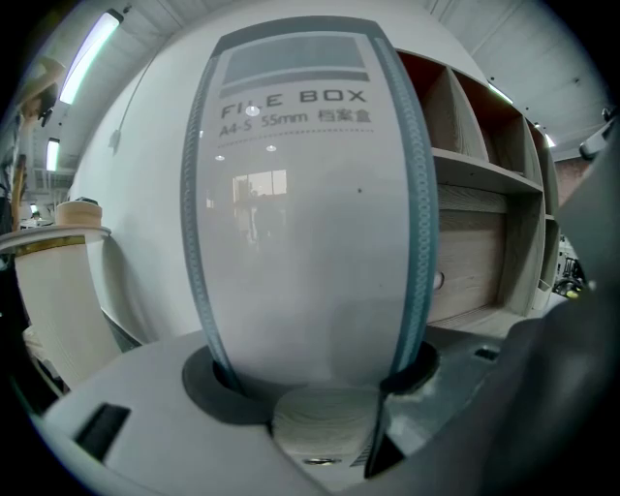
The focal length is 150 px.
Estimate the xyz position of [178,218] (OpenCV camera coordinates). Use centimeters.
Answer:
(-37.3, -7.6, 32.1)

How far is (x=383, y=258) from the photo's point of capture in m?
0.045

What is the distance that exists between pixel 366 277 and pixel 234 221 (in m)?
0.047

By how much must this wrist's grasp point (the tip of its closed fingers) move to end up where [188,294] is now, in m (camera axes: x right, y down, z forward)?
(-0.382, 0.096, 0.242)

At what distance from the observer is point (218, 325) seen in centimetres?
5.1

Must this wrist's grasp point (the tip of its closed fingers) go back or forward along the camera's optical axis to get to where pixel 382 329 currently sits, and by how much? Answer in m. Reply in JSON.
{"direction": "back", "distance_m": 0.061}

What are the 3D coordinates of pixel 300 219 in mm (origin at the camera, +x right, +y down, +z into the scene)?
(-4, -8, 44)

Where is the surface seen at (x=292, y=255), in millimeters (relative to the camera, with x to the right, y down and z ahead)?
(-6, 3, 45)

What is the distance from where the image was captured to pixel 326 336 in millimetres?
50

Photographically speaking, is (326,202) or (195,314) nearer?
(326,202)

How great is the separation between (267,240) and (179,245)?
18.00 inches

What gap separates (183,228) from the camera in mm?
46

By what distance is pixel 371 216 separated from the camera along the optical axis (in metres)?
0.043

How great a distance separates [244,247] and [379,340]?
62 mm

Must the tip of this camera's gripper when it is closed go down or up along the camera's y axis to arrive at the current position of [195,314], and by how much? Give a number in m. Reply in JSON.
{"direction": "down", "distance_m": 0.163}

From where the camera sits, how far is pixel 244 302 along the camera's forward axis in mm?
49

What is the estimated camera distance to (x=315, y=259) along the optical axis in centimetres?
4.5

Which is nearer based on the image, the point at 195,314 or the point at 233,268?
the point at 233,268

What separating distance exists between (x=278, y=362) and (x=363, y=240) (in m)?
0.061

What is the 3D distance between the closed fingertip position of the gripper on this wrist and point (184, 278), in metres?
0.451

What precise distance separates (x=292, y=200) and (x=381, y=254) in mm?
33

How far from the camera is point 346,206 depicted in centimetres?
4.3

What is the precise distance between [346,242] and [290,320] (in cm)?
3.4

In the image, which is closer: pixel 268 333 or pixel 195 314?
pixel 268 333

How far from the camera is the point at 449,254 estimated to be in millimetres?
258
